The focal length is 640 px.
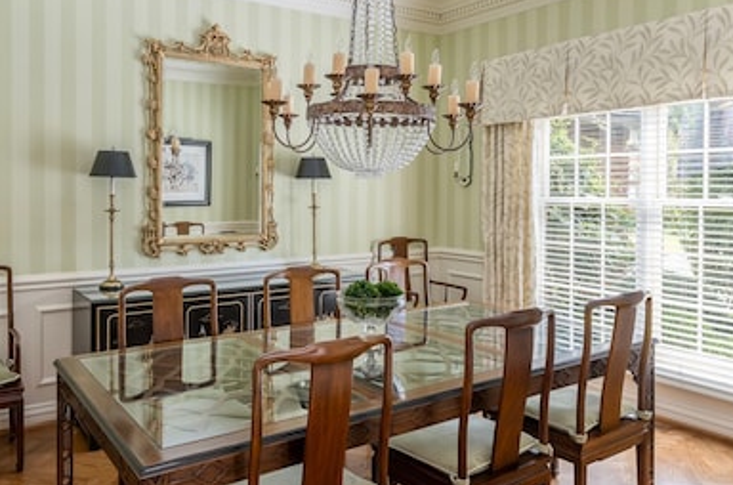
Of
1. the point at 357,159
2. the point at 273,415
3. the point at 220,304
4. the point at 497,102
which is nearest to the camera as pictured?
the point at 273,415

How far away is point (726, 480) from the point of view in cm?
336

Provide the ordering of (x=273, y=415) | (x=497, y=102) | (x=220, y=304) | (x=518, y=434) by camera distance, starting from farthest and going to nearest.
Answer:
(x=497, y=102), (x=220, y=304), (x=518, y=434), (x=273, y=415)

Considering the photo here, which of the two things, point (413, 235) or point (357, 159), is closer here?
point (357, 159)

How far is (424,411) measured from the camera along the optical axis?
222cm

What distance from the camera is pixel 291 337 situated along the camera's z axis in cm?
289

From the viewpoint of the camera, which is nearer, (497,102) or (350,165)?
(350,165)

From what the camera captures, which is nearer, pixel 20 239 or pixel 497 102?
pixel 20 239

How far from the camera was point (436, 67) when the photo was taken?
2469mm

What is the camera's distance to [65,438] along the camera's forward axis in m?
2.40

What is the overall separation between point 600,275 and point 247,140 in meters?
2.52

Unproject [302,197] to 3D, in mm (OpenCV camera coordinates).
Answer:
(-477, -334, 4624)

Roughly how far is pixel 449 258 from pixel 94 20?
3.18 m

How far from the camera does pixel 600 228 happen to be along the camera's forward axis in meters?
4.35

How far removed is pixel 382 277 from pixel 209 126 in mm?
1509

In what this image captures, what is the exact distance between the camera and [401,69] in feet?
8.23

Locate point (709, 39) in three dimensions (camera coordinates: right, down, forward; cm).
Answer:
(183, -110, 355)

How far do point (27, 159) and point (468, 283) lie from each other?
3289mm

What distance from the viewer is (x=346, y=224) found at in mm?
4892

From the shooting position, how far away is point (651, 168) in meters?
4.03

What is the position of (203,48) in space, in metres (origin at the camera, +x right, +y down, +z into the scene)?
(-1.07, -1.27, 3.99)

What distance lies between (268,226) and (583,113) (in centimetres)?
220

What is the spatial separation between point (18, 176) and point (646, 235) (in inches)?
148
